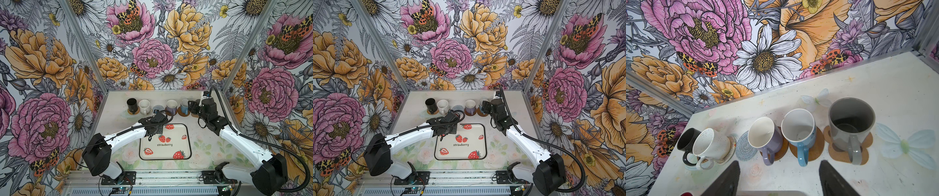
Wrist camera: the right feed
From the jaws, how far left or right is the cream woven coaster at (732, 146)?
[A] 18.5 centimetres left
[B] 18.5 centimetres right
A

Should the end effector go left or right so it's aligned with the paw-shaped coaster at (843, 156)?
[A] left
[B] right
B

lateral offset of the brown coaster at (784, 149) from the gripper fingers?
2.0 centimetres right

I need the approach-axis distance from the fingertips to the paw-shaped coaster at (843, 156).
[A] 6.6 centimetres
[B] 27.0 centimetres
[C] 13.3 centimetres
C

